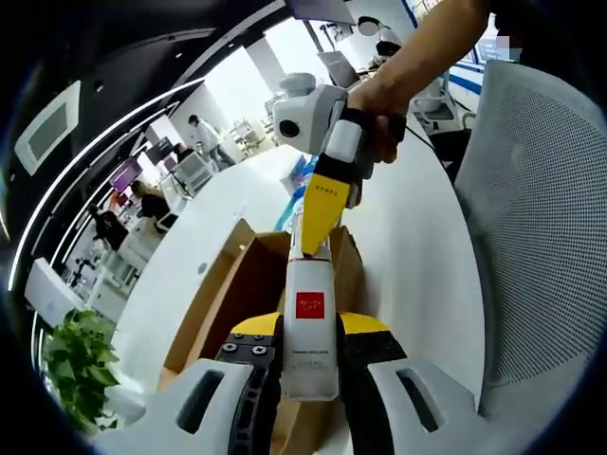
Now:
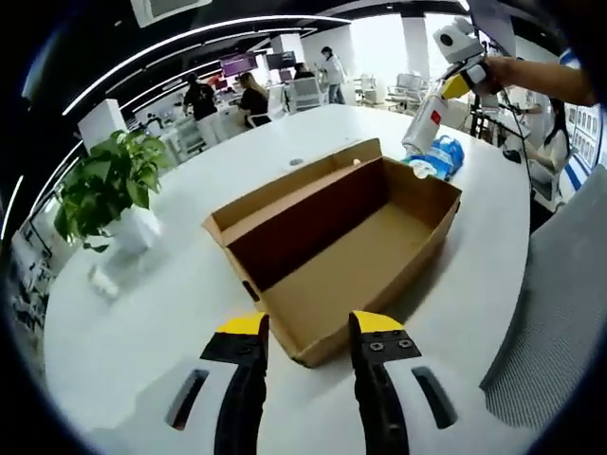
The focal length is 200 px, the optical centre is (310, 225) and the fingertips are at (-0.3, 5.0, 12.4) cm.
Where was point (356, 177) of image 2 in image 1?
[247, 262]
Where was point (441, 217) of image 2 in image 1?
[338, 254]
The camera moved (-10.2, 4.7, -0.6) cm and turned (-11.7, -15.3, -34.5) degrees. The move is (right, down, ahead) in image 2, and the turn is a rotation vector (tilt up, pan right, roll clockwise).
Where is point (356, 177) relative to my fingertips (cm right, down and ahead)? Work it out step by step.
In image 1: (247, 262)
Lens distortion: too large to triangulate
Estimated depth ≈ 29.9 cm
Right of the camera ≈ 7.1 cm
Down from the camera ≈ -7.5 cm
From the fingertips = (right, down, depth) - fingertips = (7.1, -7.5, 29.9) - (-0.3, 5.0, 12.4) = (7.4, -12.5, 17.5) cm
Between the fingers? no
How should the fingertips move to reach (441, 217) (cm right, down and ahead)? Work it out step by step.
In image 1: (338, 254)
Lens distortion: too large to triangulate
Estimated depth ≈ 27.1 cm
Right of the camera ≈ 21.1 cm
Down from the camera ≈ -1.4 cm
From the fingertips = (right, down, depth) - fingertips = (21.1, -1.4, 27.1) - (-0.3, 5.0, 12.4) = (21.4, -6.4, 14.7) cm
Between the fingers? no
